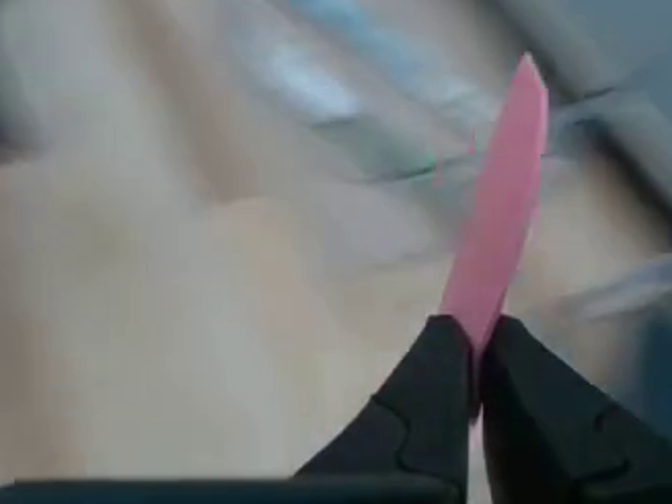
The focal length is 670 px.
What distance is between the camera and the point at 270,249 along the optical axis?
367 millimetres

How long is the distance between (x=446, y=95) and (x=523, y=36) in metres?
0.077

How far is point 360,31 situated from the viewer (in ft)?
1.438

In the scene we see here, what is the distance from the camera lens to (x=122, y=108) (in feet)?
1.367

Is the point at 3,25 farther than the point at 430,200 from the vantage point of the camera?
Yes

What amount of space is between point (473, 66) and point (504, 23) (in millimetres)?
47

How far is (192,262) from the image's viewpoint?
1.200ft

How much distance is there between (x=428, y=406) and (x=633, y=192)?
0.349m

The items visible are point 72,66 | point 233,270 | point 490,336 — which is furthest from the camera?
point 72,66

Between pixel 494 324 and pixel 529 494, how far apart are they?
1.21 inches

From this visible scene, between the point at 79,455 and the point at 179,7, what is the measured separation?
29.0 centimetres

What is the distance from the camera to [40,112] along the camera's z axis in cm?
41.7

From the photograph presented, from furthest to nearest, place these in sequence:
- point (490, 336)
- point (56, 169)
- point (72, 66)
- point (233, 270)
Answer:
point (72, 66) > point (56, 169) > point (233, 270) > point (490, 336)

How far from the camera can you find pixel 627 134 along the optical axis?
390mm

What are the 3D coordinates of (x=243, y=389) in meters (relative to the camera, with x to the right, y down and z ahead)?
(-0.043, 0.066, 0.332)

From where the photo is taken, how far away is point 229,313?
0.351 meters

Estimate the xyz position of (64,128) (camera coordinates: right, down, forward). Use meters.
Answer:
(-0.159, -0.073, 0.410)

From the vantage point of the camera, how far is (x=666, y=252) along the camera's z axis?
0.355 metres

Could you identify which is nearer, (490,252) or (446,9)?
(490,252)

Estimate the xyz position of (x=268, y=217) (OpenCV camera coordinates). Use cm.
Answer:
(-3.6, -2.0, 37.7)

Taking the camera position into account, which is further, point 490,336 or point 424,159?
point 424,159

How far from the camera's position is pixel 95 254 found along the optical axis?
1.215ft

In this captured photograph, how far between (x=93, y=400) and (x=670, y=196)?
32.8cm
